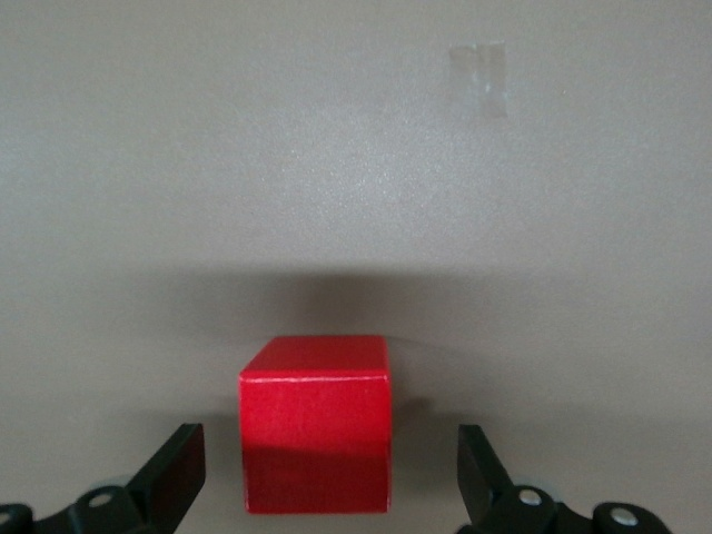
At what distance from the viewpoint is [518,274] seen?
17.9cm

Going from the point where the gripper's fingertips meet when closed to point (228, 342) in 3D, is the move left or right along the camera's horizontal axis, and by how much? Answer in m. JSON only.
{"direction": "left", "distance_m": 0.045}

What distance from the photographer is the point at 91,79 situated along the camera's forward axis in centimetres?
17.3

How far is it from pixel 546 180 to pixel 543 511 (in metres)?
0.124

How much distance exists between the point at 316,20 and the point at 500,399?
17.3cm

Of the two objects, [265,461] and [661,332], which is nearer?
[265,461]

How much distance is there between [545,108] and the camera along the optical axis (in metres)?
0.172

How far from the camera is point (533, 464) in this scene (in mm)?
187

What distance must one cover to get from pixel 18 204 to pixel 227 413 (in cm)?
12.4

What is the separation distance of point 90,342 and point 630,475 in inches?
9.49

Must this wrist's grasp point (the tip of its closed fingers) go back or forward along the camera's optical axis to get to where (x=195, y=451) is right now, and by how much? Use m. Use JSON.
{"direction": "back", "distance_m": 0.020}

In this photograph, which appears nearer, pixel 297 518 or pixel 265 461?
pixel 265 461

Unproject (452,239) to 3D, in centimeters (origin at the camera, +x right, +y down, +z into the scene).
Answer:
(3.8, -1.3, 17.8)

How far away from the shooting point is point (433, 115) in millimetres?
173

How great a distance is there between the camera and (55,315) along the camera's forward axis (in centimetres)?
18.3

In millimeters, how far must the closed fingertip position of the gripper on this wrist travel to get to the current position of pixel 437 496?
63

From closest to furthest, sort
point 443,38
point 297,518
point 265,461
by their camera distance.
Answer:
1. point 265,461
2. point 443,38
3. point 297,518

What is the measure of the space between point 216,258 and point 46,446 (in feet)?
0.375

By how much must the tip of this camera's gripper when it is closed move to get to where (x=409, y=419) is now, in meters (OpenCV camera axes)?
(0.032, 0.002, 0.021)

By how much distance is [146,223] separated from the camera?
0.178m

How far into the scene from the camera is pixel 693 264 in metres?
0.178

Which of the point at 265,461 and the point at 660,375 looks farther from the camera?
the point at 660,375

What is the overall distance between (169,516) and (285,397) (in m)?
0.046

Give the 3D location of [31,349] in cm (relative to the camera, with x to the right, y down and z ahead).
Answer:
(-14.1, 3.4, 18.4)

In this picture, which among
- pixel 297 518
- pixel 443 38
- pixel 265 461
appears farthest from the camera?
pixel 297 518

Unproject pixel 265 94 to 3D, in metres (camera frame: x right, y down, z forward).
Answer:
(-0.038, -0.072, 0.173)

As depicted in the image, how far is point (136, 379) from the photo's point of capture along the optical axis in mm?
185
